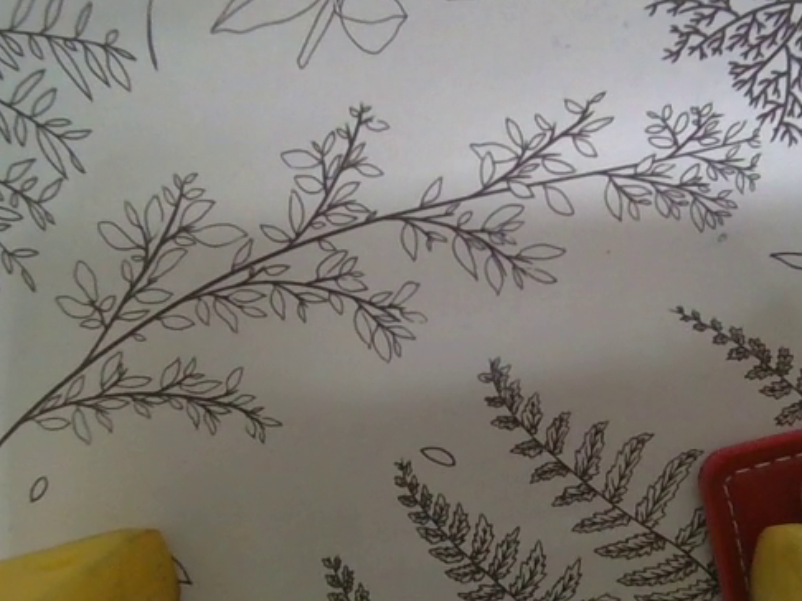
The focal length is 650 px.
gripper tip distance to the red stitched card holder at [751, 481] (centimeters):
4.1
